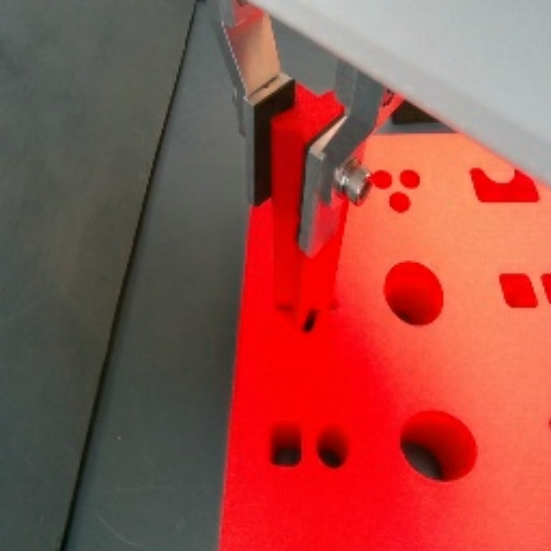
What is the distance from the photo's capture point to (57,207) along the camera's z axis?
25.9 centimetres

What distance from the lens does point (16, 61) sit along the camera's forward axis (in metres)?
0.27

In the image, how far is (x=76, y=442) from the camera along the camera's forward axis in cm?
22.6

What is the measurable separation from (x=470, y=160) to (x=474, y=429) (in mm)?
156

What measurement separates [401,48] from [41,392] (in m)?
0.25

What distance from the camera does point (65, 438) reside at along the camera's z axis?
0.729ft

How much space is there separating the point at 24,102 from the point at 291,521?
0.30 m

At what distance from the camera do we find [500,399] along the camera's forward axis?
0.586 ft

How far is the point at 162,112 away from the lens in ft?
1.22

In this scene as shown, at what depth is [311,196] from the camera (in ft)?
0.42

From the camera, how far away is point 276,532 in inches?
6.35

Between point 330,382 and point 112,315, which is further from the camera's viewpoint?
point 112,315

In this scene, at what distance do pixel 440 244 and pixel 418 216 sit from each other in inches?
0.83

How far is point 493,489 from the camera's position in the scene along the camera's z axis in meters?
0.16

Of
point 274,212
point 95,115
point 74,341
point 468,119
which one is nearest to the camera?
point 468,119

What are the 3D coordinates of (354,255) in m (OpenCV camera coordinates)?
(0.057, -0.011, 0.225)

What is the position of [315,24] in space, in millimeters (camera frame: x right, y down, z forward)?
(11, -45, 79)

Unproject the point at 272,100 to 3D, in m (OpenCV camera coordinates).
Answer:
(0.001, -0.051, 0.130)

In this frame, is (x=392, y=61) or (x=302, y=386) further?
(x=302, y=386)

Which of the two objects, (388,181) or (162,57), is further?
(162,57)

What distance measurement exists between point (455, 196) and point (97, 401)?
285mm

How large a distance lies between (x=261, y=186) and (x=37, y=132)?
222 millimetres

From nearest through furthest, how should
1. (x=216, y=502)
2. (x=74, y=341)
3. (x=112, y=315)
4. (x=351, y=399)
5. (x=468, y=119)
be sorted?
(x=468, y=119) < (x=351, y=399) < (x=216, y=502) < (x=74, y=341) < (x=112, y=315)
